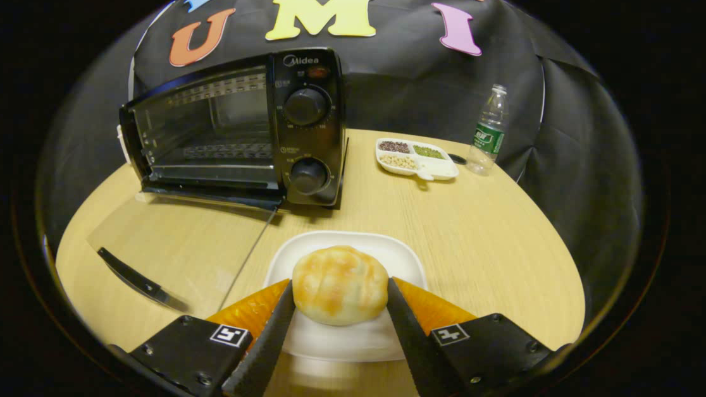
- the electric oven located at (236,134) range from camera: 0.376m
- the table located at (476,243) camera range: 0.225m
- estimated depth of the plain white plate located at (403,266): 0.196m
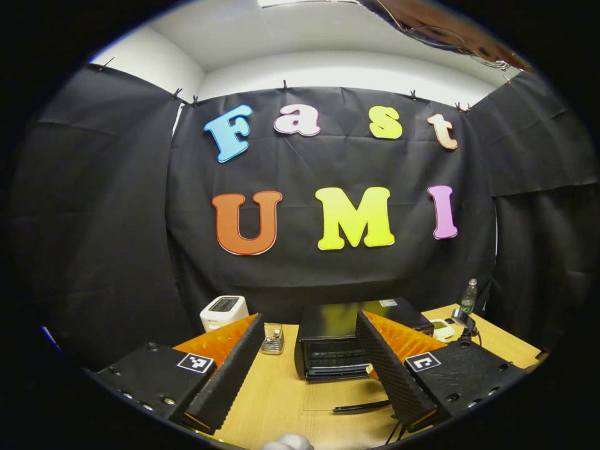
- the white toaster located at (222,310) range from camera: 0.512m
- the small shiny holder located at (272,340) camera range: 0.488m
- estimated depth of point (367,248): 0.741m
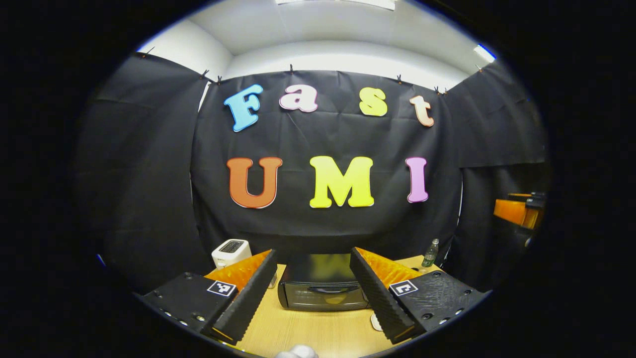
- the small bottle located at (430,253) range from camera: 0.450m
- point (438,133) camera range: 0.734m
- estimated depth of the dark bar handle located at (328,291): 0.309m
